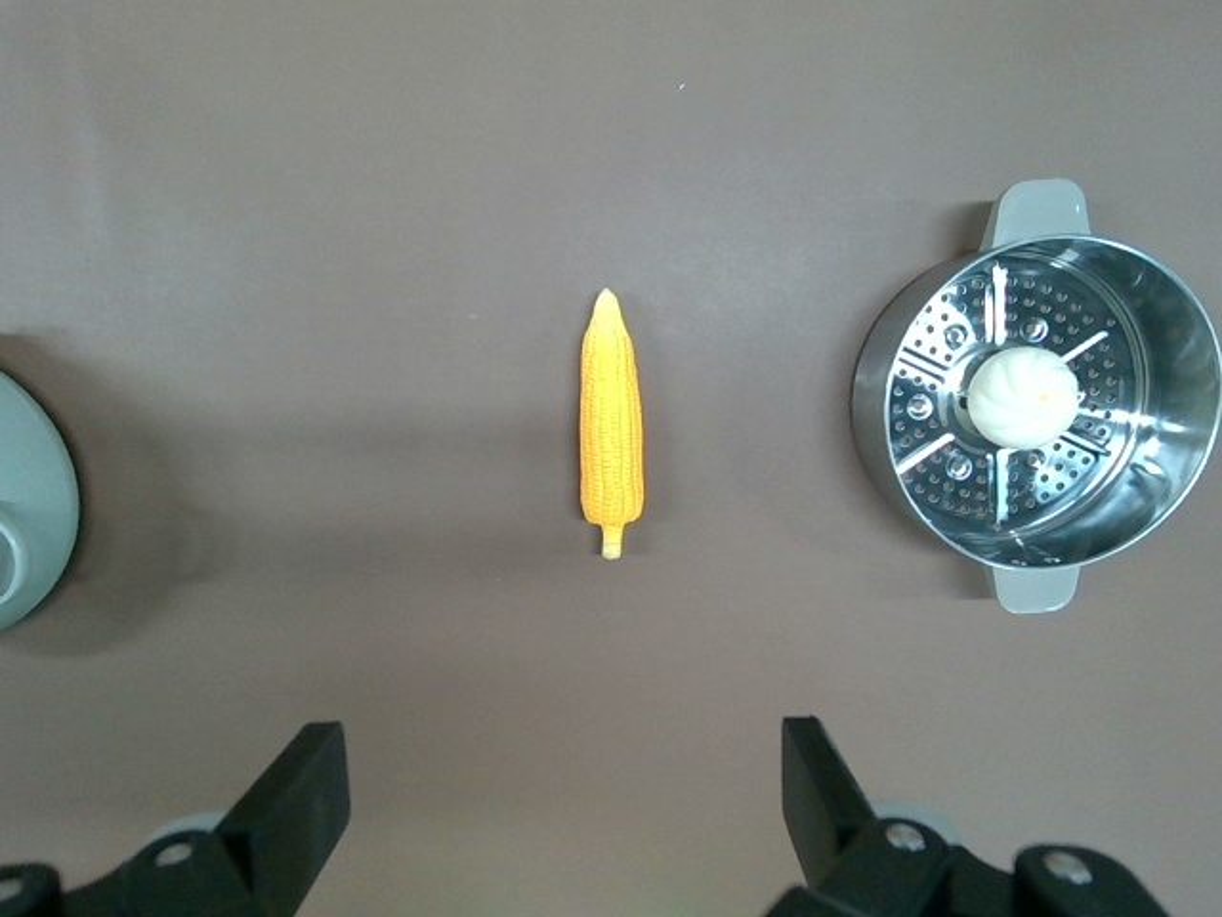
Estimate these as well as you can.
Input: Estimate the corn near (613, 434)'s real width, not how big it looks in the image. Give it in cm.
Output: 4.7 cm
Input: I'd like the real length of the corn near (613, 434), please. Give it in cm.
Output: 20.2 cm
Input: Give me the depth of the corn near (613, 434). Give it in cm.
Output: 54.5 cm
